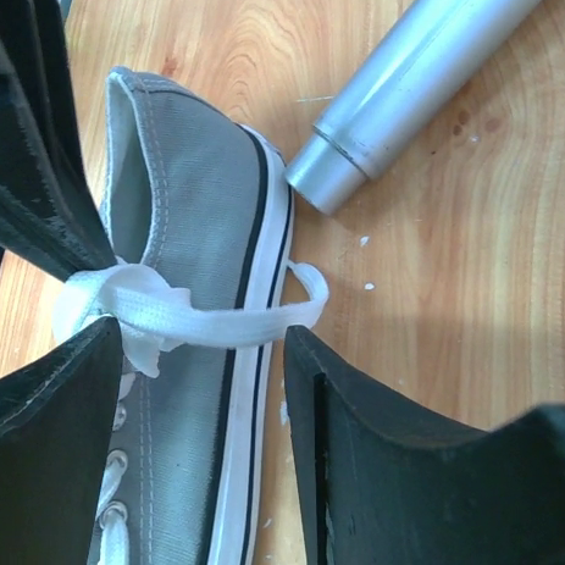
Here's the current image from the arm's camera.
Where's the silver metal cylinder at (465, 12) relative to the claw, left or right?
Right, I think.
would 0.93 in of forward travel leave the gripper short of the shoe
(Y/N)
Y
Along the direction of approach, how far does the silver metal cylinder lie ahead of the tips? In inches, please.
Estimated 3.6 in.
